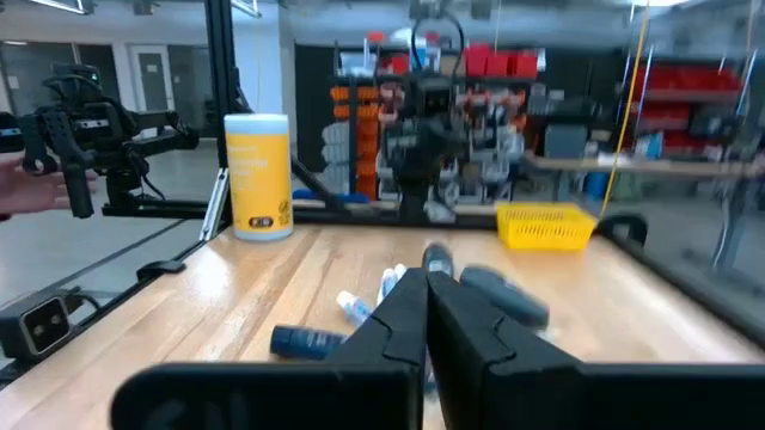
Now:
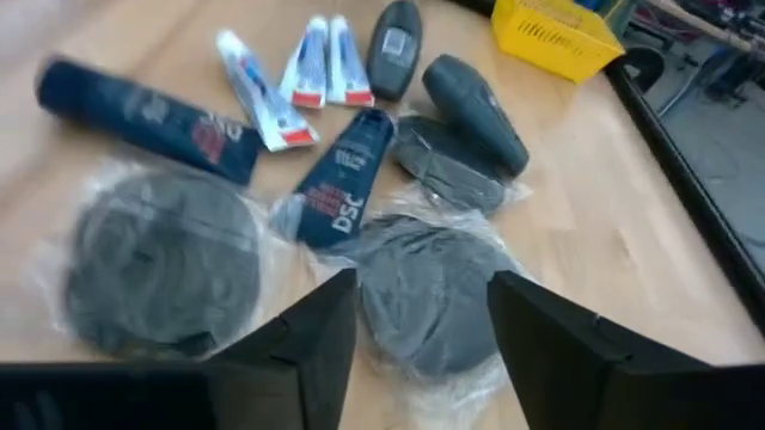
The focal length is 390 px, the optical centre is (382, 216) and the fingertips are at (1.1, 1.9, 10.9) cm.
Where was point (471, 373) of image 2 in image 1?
out of view
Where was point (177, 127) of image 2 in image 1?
[331, 346]
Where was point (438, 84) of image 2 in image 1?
[468, 283]
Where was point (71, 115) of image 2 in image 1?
[283, 352]
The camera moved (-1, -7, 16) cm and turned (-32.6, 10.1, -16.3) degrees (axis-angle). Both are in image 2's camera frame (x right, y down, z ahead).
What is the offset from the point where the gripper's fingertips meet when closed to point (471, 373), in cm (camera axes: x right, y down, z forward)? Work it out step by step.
In image 1: out of view, so can't triangulate
Depth by eye ≈ 19.6 cm
Right of the camera = (x - centre x) * depth / focal length = (471 - 382) * 19.6 / 390 = 4.5 cm
Down from the camera = (y - centre y) * depth / focal length = (373 - 216) * 19.6 / 390 = 7.9 cm
From the fingertips = (right, down, depth) - fingertips = (4.5, 7.9, 19.6) - (1.1, 1.9, 10.9) = (3.4, 6.0, 8.7) cm
Would the fingertips close on that exact spot? no
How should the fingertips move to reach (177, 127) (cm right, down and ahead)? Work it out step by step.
In image 1: (331, 346)
Lens distortion: small
With the camera's turn undone = (331, 346) rotated by (32.6, -10.1, 16.3) degrees = (255, 90)
Disparity in x = 255 - 177 = 78 px
Pixels from centre = 255 - 382 = -127 px
Depth = (focal length * move right - pixels from centre * move ahead) / disparity = (390 * (-1) - (-127) * 16) / 78 = (-390 - (-2032)) / 78 = 1642 / 78 = 21.1 cm
Right of the camera ≈ -11.3 cm
Down from the camera ≈ -4.8 cm
From the fingertips = (right, down, depth) - fingertips = (-11.3, -4.8, 21.1) - (1.1, 1.9, 10.9) = (-12.4, -6.7, 10.2) cm
Would the fingertips close on that exact spot? no
